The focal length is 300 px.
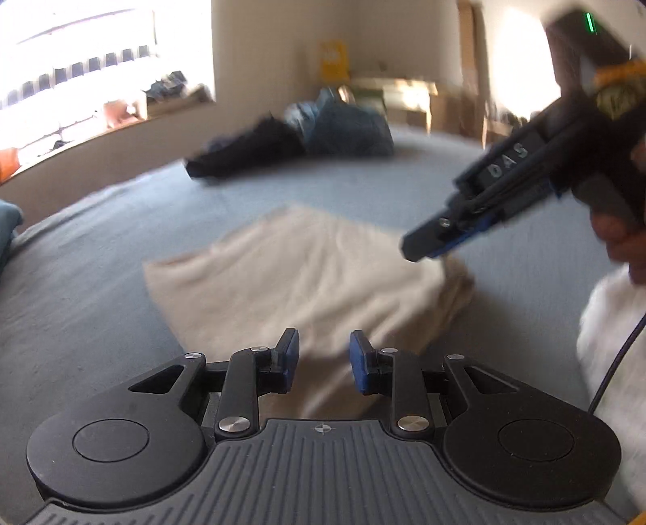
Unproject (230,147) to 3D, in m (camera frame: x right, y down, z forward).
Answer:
(-0.203, -0.256, 0.597)

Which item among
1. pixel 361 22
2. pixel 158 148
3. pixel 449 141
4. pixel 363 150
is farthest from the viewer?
pixel 361 22

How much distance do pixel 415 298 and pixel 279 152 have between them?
0.556m

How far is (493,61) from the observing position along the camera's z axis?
1.328m

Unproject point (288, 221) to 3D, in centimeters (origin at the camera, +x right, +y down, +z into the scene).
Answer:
(-4.3, -5.3, 35.6)

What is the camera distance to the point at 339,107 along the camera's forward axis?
2.263 ft

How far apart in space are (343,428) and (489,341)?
0.751ft

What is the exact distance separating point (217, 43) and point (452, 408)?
6.036 ft

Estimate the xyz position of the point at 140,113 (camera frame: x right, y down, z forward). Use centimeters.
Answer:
(-102.2, -84.8, 129.7)

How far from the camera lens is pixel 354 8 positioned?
67.98 inches

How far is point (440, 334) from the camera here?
24.9cm

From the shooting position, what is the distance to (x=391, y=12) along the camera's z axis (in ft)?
5.180

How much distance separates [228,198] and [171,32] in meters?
1.973

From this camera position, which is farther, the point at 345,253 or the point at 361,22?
the point at 361,22

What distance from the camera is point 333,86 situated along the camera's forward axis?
1736mm

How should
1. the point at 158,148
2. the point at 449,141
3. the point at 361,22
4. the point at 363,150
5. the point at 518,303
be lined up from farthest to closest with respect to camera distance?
the point at 361,22 > the point at 158,148 > the point at 449,141 > the point at 363,150 > the point at 518,303

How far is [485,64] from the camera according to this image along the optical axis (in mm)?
1375

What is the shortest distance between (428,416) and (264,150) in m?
0.662

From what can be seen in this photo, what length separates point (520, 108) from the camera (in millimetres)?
1359

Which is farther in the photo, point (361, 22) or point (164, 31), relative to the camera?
point (361, 22)

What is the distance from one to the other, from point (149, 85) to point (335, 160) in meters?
1.608

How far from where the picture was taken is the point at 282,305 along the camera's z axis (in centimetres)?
22.9

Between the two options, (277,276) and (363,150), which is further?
(363,150)
